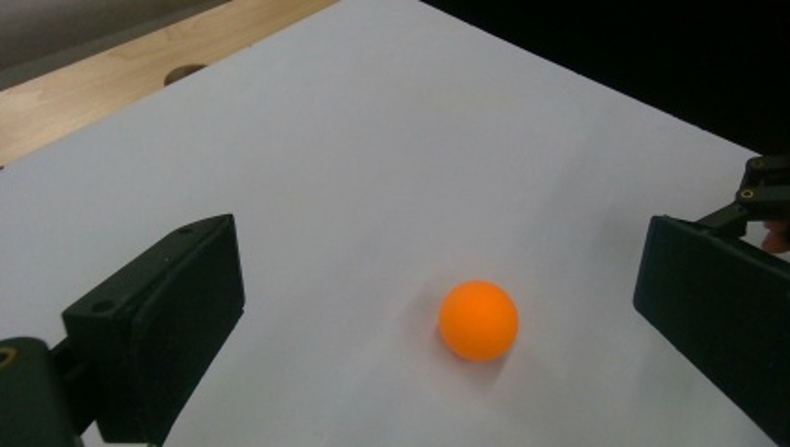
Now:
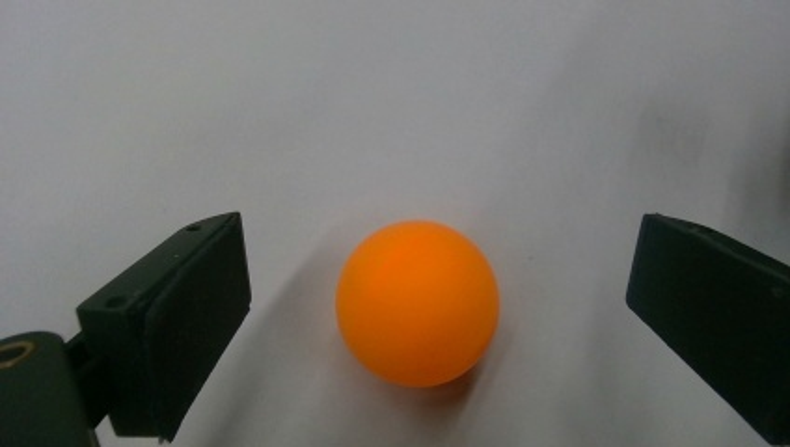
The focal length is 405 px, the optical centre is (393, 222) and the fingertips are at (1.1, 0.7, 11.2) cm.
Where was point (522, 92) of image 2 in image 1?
[532, 203]
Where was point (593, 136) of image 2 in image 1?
[575, 236]
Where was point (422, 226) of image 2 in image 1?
[482, 283]
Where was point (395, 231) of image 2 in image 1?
[470, 285]
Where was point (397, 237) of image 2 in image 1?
[471, 287]
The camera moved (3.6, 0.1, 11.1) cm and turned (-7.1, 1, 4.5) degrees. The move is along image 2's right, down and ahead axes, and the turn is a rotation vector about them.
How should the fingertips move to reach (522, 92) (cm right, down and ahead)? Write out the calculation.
Same point in image 1: (532, 203)
Lens distortion: small
Without the rotation = (532, 203) rotated by (7.1, -1, -4.5) degrees = (522, 142)
Disparity in y = 142 − 92 = 50 px
Pixels from centre = 142 − 222 = -80 px
Depth = (focal length × move down − pixels from centre × move ahead) / disparity = (405 × 0.1 − (-80) × 11.1) / 50 = (40.5 − (-888)) / 50 = 928.5 / 50 = 18.6 cm
Right of the camera = (x − centre x) × depth / focal length = (522 − 393) × 18.6 / 405 = 5.9 cm
Down from the camera = (y − centre y) × depth / focal length = (92 − 222) × 18.6 / 405 = -6.0 cm
From the fingertips = (right, down, depth) − fingertips = (5.9, -6.0, 18.6) − (1.1, 0.7, 11.2) = (4.8, -6.7, 7.4) cm
Is that point where the fingertips would close? no
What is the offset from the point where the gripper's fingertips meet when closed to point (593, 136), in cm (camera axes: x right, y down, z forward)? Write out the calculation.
Same point in image 1: (575, 236)
Lens distortion: small
Without the rotation = (575, 236) rotated by (7.1, -1, -4.5) degrees = (566, 172)
Disparity in y = 172 − 136 = 36 px
Pixels from centre = 172 − 222 = -50 px
Depth = (focal length × move down − pixels from centre × move ahead) / disparity = (405 × 0.1 − (-50) × 11.1) / 36 = (40.5 − (-555)) / 36 = 595.5 / 36 = 16.5 cm
Right of the camera = (x − centre x) × depth / focal length = (593 − 393) × 16.5 / 405 = 8.1 cm
Down from the camera = (y − centre y) × depth / focal length = (136 − 222) × 16.5 / 405 = -3.5 cm
From the fingertips = (right, down, depth) − fingertips = (8.1, -3.5, 16.5) − (1.1, 0.7, 11.2) = (7.0, -4.2, 5.3) cm
Is that point where the fingertips would close? no
